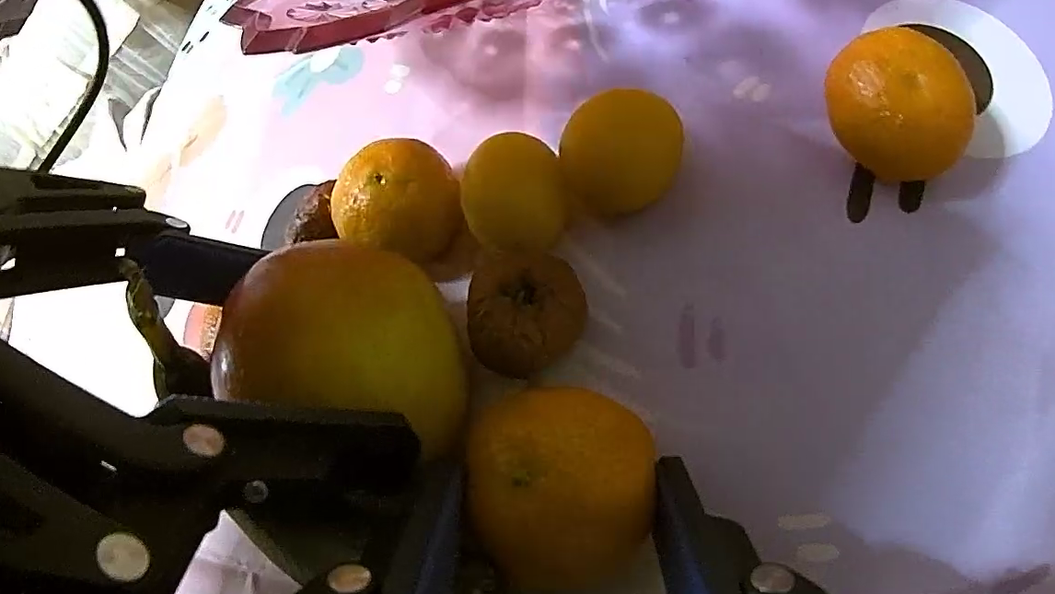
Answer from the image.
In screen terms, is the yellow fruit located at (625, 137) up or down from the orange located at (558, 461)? up
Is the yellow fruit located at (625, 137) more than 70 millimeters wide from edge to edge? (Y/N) N
